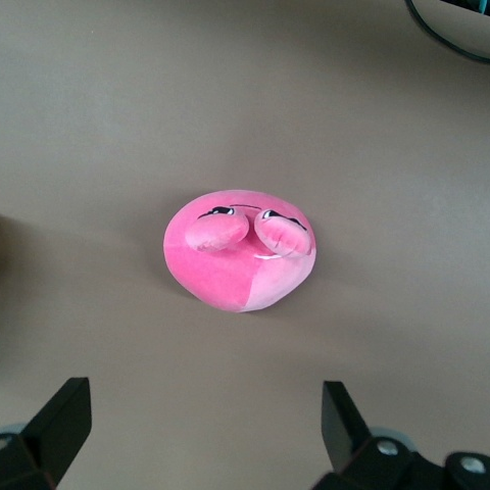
- in-plane offset from the gripper's centerline to the toy at column 239, row 247 (centimeters; positive means right and down): (1.6, -3.0)
- the toy at column 239, row 247 axial distance ahead of gripper (centimeters): 24.9
